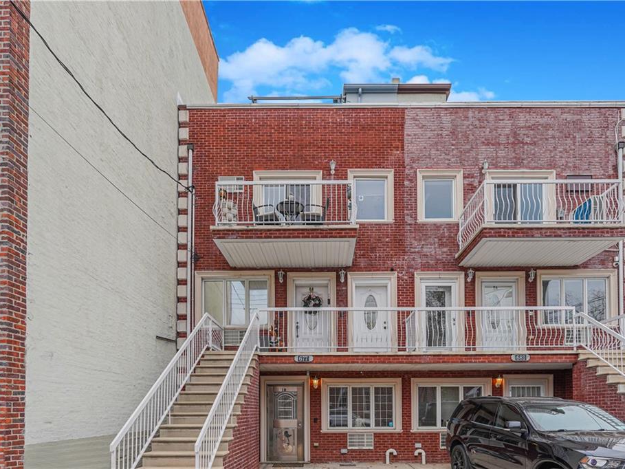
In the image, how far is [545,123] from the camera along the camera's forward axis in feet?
55.4

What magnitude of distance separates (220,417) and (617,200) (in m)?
9.96

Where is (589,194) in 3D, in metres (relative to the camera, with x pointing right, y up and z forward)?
(6.76, 0.96, 16.31)

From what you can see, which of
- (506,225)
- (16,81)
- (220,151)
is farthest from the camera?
(220,151)

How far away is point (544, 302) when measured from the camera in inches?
647

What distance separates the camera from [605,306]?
16.4m

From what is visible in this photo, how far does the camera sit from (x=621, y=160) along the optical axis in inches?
652

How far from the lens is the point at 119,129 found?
12566mm

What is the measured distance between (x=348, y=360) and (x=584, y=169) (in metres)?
7.68

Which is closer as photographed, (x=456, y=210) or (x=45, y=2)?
(x=45, y=2)

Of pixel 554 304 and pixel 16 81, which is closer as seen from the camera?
pixel 16 81

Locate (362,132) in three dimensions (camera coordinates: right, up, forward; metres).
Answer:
(1.25, 2.58, 16.98)

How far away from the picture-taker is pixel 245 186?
1649 centimetres

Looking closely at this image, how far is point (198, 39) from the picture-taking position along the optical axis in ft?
69.4

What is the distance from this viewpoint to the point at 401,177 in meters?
16.8

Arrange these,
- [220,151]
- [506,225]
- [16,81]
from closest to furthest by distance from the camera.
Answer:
[16,81] → [506,225] → [220,151]

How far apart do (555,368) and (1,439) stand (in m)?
12.1

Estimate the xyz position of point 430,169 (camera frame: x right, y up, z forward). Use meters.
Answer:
(2.96, 1.63, 16.79)

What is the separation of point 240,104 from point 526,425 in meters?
10.6

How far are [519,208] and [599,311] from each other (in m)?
3.96

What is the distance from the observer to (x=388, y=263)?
16.6m

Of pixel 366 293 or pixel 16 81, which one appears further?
pixel 366 293

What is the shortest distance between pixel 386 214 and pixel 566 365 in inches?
215
